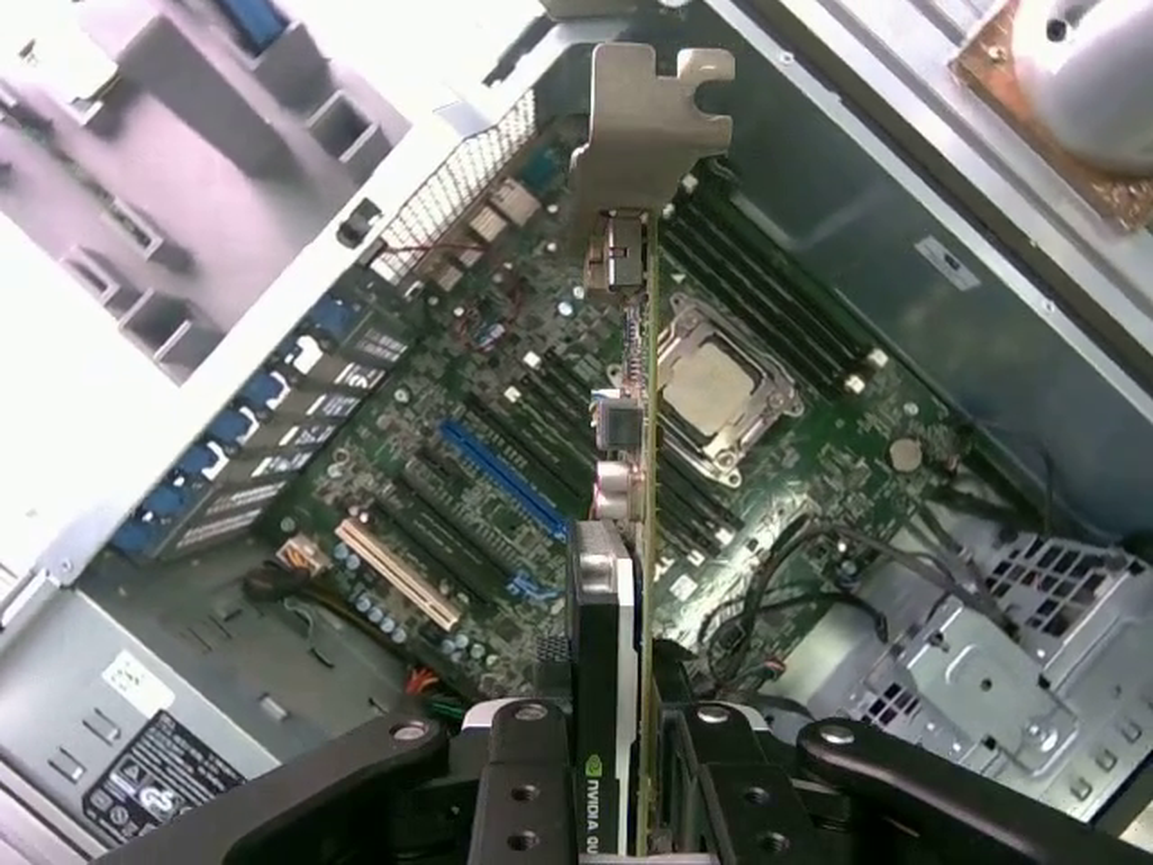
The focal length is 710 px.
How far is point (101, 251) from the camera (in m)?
0.42
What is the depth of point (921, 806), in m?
0.09
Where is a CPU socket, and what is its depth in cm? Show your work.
Pixel: (726, 391)
Edge pixels: (665, 440), (752, 337)
Size in the image = sqrt((752 - 665)**2 + (440 - 337)**2) = 135 px
True size ~ 7.8 cm
Distance from the camera = focal length * true size / size in the image = 710 * 7.8 / 135 = 41.0 cm
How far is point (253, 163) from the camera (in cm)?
41.7
